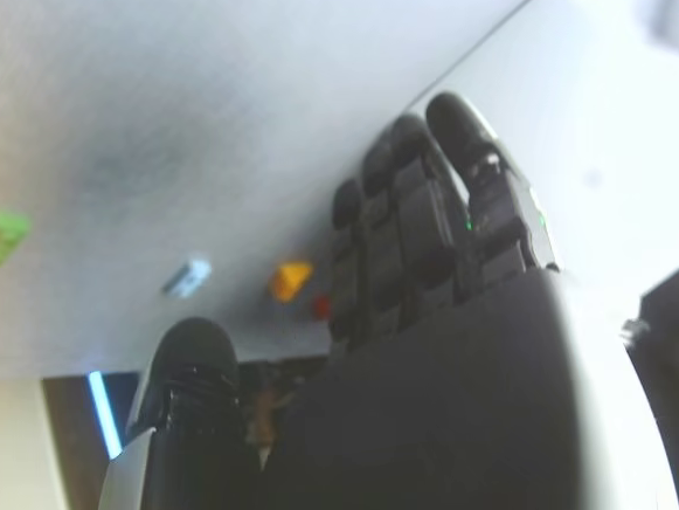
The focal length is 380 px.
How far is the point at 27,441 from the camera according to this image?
1.603 ft

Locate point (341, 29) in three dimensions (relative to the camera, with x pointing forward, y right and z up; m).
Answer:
(0.205, 0.002, 0.117)

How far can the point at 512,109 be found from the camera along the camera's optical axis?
0.234m

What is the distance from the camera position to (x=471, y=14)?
23.4 cm

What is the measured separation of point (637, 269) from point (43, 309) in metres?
0.360

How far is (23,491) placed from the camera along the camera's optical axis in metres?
0.453

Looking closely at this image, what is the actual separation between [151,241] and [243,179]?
0.075m

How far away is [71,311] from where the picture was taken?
0.942 ft

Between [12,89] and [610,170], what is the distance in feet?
0.910

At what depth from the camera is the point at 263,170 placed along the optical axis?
25.9 centimetres

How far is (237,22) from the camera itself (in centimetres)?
17.9

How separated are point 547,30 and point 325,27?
5.63 inches

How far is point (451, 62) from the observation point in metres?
0.258

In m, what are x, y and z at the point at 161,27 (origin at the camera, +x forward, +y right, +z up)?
(0.167, -0.073, 0.094)

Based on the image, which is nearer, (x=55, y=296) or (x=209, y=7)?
(x=209, y=7)

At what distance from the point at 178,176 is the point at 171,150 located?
1.9 cm

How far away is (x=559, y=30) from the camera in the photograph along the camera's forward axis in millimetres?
230

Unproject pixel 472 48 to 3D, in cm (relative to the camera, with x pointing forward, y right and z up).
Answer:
(25.6, 8.9, 13.8)

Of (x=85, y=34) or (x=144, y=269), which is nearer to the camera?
(x=85, y=34)

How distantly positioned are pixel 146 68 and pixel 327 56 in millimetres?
90
